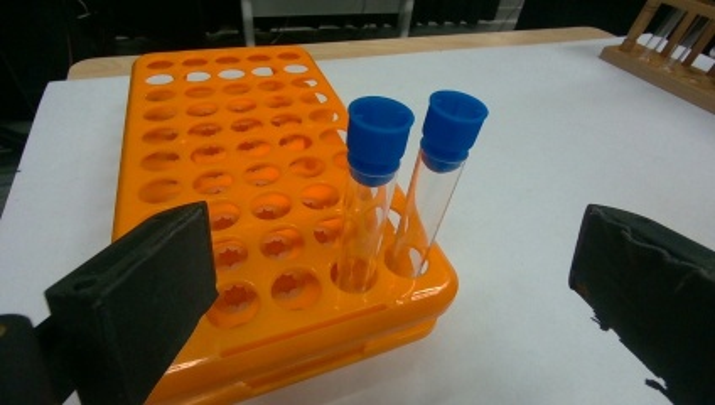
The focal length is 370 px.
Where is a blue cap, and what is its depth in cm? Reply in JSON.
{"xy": [380, 118], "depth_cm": 9.3}
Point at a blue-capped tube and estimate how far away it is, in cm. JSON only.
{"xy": [457, 113], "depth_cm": 10.3}
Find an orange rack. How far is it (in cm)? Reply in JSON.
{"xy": [236, 115], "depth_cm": 21.4}
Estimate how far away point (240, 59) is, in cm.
27.0
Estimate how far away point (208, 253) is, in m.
0.084
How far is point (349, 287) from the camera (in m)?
0.135
